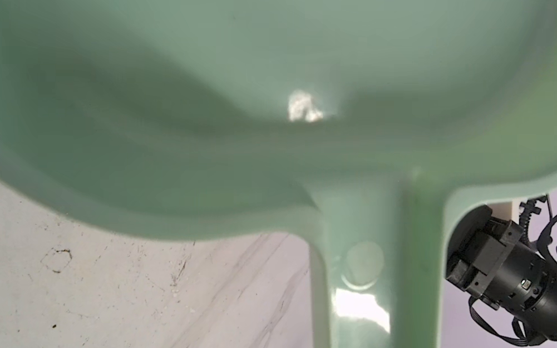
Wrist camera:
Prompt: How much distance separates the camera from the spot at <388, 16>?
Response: Roughly 0.083 m from the viewpoint.

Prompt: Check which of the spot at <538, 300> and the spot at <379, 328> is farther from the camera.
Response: The spot at <538, 300>, it's more distant.

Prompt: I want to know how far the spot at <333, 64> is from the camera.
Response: Roughly 0.084 m.

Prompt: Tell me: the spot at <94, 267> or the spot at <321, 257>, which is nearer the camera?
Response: The spot at <321, 257>, it seems.

